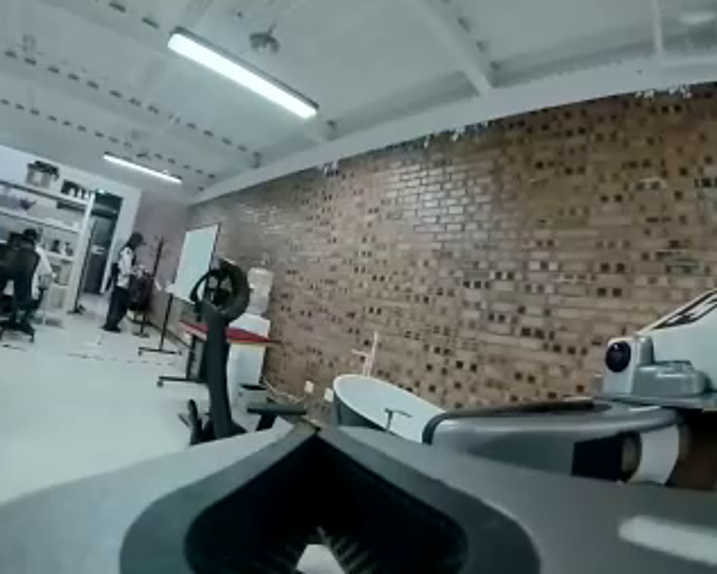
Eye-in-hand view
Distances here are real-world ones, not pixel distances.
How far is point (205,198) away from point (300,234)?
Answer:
About 274 centimetres.
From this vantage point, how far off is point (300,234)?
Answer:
About 324 centimetres.
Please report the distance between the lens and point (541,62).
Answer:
About 193 centimetres.
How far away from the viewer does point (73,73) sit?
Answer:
About 239 centimetres.
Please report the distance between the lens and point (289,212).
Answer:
About 344 centimetres.
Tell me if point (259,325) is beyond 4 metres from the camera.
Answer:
Nope.
